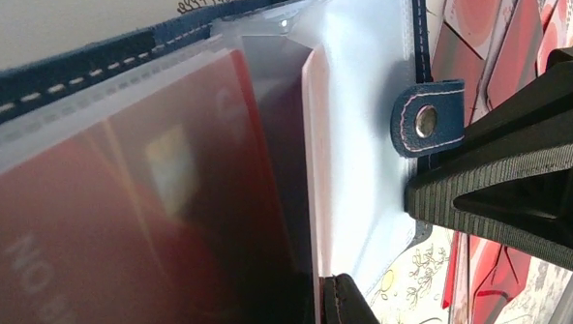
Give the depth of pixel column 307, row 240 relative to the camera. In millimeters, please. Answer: 108 mm
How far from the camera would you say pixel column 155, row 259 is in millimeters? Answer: 80 mm
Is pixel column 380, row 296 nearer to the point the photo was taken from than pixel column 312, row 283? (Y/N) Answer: N
